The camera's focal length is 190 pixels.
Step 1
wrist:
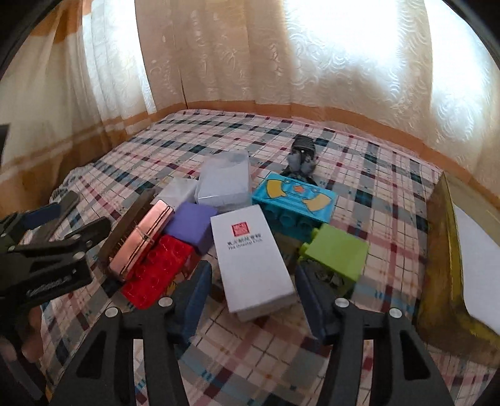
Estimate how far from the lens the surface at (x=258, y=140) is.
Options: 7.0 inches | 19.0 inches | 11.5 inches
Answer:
11.5 inches
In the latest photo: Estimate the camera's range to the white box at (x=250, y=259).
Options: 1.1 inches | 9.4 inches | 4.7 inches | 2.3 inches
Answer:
4.7 inches
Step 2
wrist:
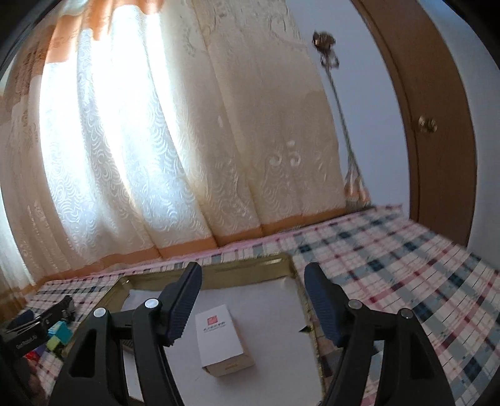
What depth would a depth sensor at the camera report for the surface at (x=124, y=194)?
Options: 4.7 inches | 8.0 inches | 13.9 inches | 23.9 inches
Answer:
13.9 inches
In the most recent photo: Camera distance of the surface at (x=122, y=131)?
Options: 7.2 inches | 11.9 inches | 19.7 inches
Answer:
11.9 inches
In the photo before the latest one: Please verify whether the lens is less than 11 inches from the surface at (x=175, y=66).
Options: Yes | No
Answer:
No
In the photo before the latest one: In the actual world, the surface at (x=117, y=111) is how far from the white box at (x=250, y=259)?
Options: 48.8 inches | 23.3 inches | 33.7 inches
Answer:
33.7 inches
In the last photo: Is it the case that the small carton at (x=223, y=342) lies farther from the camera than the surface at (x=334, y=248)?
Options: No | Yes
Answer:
No
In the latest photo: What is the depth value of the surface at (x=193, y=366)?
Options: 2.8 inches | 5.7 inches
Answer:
5.7 inches
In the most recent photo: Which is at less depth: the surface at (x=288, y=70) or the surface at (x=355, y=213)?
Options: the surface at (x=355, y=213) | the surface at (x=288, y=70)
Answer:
the surface at (x=288, y=70)
